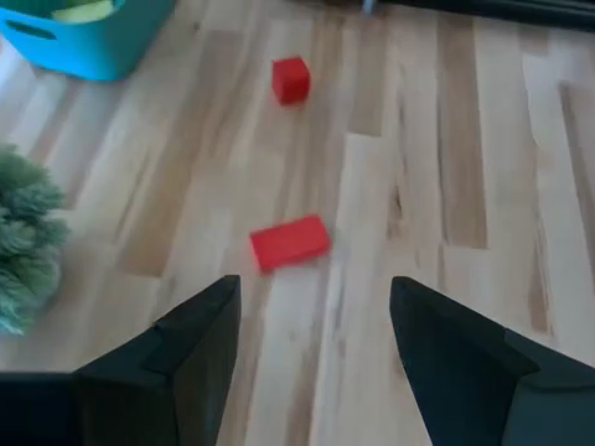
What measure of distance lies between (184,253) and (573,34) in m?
0.52

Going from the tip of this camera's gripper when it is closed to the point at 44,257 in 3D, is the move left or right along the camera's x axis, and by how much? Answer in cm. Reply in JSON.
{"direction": "left", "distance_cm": 16.1}

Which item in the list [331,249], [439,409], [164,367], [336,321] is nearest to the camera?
[164,367]

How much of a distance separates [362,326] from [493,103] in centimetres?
28.2

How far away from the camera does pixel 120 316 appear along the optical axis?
302mm

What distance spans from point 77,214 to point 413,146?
31.3 cm

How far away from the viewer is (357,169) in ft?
1.24

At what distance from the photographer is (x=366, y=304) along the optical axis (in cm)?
32.0

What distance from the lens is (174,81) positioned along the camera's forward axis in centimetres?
41.0

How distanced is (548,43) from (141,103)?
1.520 ft

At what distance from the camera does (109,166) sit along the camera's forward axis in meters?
0.36

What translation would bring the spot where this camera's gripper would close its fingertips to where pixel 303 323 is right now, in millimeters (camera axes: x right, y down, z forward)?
(-3, 58, 200)

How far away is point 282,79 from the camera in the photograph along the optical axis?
1.272 feet

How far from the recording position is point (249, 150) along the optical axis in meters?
0.38

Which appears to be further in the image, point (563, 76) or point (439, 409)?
point (563, 76)

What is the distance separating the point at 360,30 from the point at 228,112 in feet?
0.63

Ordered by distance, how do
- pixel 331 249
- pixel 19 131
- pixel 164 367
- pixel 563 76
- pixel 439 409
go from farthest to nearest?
pixel 563 76 → pixel 19 131 → pixel 331 249 → pixel 439 409 → pixel 164 367

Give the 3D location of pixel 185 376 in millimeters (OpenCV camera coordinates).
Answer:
(-18, 24, 63)

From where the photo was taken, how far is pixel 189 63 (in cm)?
42.2

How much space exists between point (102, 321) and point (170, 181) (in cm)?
13.1

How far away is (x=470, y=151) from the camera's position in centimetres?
39.5

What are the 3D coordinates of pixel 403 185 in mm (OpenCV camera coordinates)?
(97, -35, 372)

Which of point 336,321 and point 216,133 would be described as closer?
point 336,321

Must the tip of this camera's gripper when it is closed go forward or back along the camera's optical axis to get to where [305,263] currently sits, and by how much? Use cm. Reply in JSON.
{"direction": "forward", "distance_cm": 22.2}

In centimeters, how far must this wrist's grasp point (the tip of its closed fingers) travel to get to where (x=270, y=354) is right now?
20.6

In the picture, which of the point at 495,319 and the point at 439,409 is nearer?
the point at 439,409

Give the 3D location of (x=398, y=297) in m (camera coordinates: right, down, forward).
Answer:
(0.025, 0.019, 0.101)
